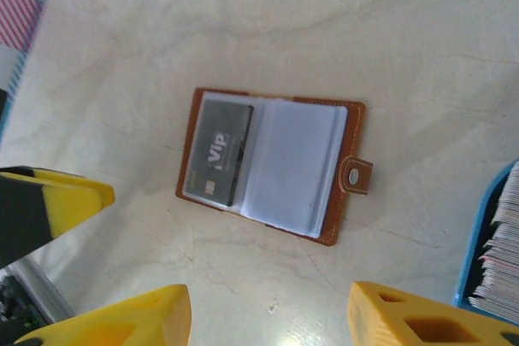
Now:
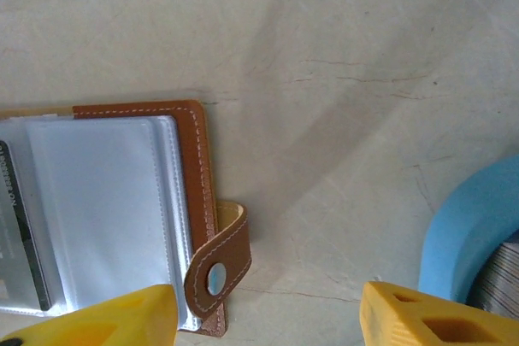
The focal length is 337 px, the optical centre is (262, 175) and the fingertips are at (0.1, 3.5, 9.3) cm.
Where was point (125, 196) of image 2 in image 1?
[305, 145]
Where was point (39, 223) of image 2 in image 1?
[250, 153]
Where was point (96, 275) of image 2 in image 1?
[269, 189]
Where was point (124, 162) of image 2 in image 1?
[312, 127]
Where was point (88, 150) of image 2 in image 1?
[295, 118]
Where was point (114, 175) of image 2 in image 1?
[304, 133]
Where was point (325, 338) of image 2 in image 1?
[398, 268]
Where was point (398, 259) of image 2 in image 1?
[460, 219]
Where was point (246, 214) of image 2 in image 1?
[373, 165]
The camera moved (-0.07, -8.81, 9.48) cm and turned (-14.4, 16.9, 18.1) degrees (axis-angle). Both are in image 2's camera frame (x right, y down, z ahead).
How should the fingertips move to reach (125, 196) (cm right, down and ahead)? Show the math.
Match in image 1: (305, 145)
Lens distortion: small
Without the rotation = (305, 145) rotated by (14.4, -16.9, -18.1) degrees = (179, 59)
Shift in y = 59 - 196 = -137 px
Pixels from centre = 59 - 175 = -116 px
Depth = (focal length · move down - pixels from centre · move ahead) / shift = (337 · (-8.81) - (-116) · 9.48) / (-137) = (-2968.97 - (-1099.68)) / (-137) = -1869.29 / (-137) = 13.6 cm
Right of the camera = (x - centre x) · depth / focal length = (125 - 262) · 13.6 / 337 = -5.5 cm
Down from the camera = (y - centre y) · depth / focal length = (196 - 175) · 13.6 / 337 = 0.8 cm
Offset = (right, down, depth) - fingertips = (-5.5, 0.8, 13.6) - (0.1, 3.5, 9.3) = (-5.6, -2.7, 4.3) cm
Would closing now pinch that exact spot? no
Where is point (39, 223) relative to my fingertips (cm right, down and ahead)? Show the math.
Match in image 1: (250, 153)
Lens distortion: small
Without the rotation = (250, 153) rotated by (14.4, -16.9, -18.1) degrees = (123, 84)
Shift in y = 84 - 223 = -139 px
Pixels from centre = 84 - 175 = -91 px
Depth = (focal length · move down - pixels from centre · move ahead) / shift = (337 · (-8.81) - (-91) · 9.48) / (-139) = (-2968.97 - (-862.68)) / (-139) = -2106.29 / (-139) = 15.2 cm
Right of the camera = (x - centre x) · depth / focal length = (39 - 262) · 15.2 / 337 = -10.1 cm
Down from the camera = (y - centre y) · depth / focal length = (223 - 175) · 15.2 / 337 = 2.2 cm
Offset = (right, down, depth) - fingertips = (-10.1, 2.2, 15.2) - (0.1, 3.5, 9.3) = (-10.2, -1.3, 5.9) cm
Would closing now pinch that exact spot? no
